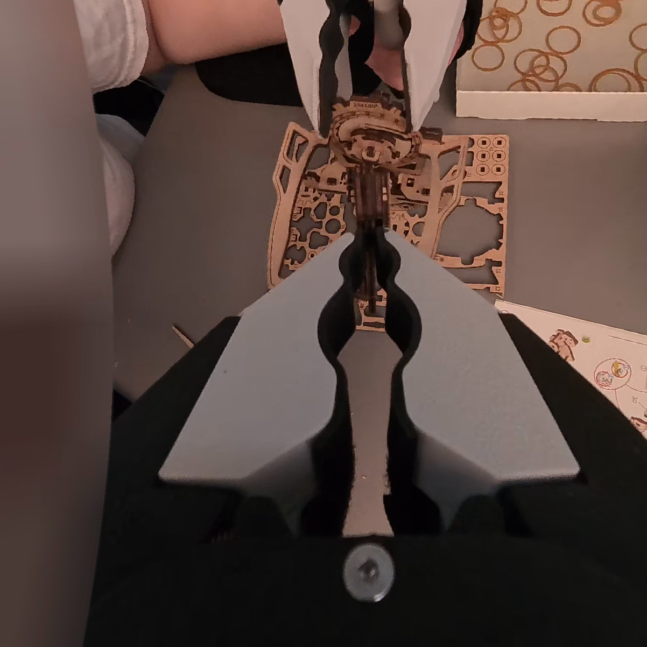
- What is the Euclidean distance between the spot at pixel <227, 20> and the spot at pixel <359, 334>? Measure in centimeters. Tell me briefly.
- My estimate is 28.4 cm.
- Do you think the spot at pixel <227, 20> or the spot at pixel <318, 458> is closer to the camera? Tell me briefly.
- The closer one is the spot at pixel <318, 458>.
- Give me the range from the camera to the spot at pixel <246, 412>. Measure in centimeters. Tell me briefly.
- About 7.9 cm from the camera.
- Is the gap between the camera and the spot at pixel <146, 167> smaller than 20 cm? (Y/N)
- N
- Which sits in front relative to the camera, the spot at pixel <592, 95> or the spot at pixel <550, 388>? Tell me briefly.
- I'd say the spot at pixel <550, 388>.
- what depth is the spot at pixel <359, 334> at
Measure in centimeters. Tell me briefly.
- Somewhere near 33.1 cm.
